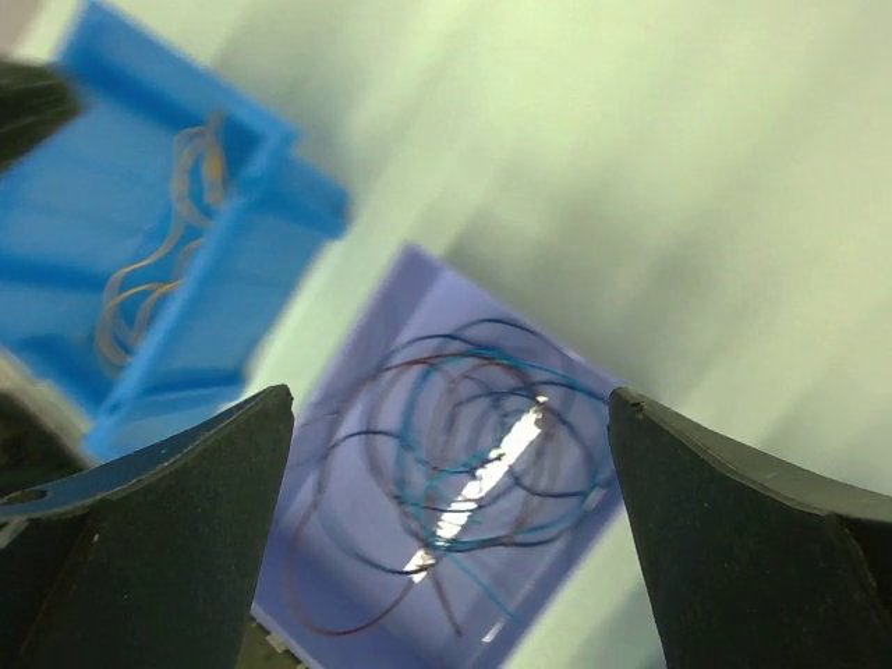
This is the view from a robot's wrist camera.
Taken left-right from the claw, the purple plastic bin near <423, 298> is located 1.8 cm left.
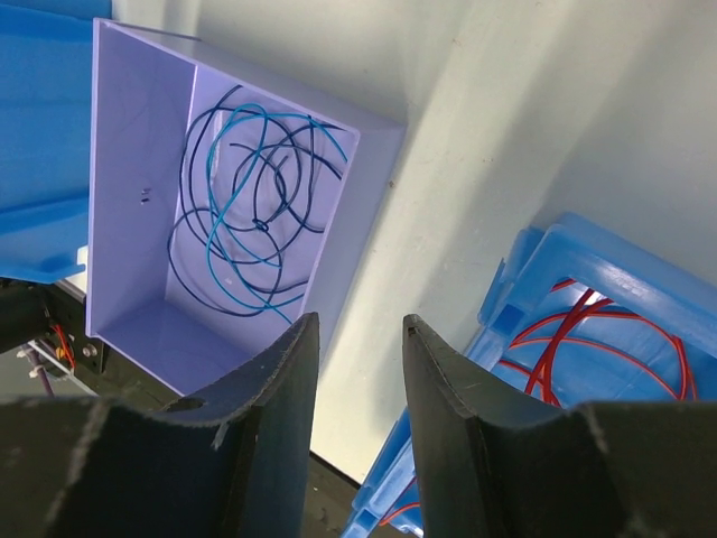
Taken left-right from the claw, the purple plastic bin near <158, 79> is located 13.2 cm left.
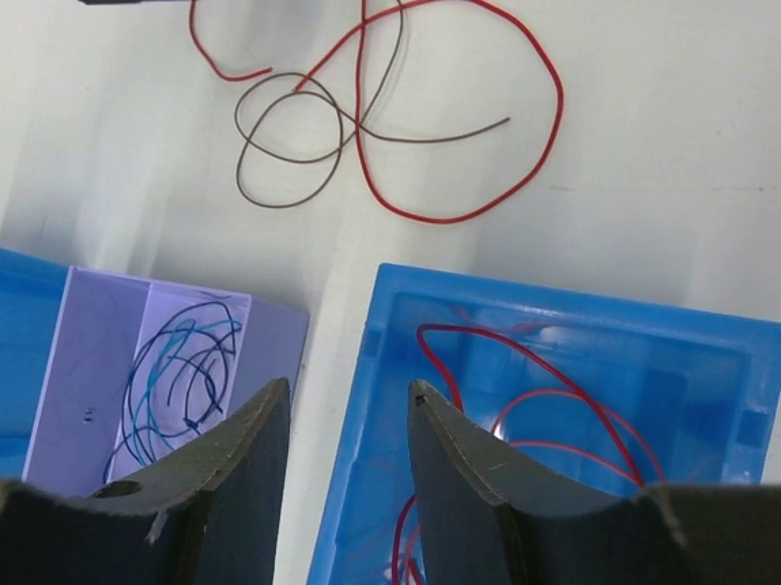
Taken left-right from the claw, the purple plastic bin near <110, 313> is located 18.9 cm left.
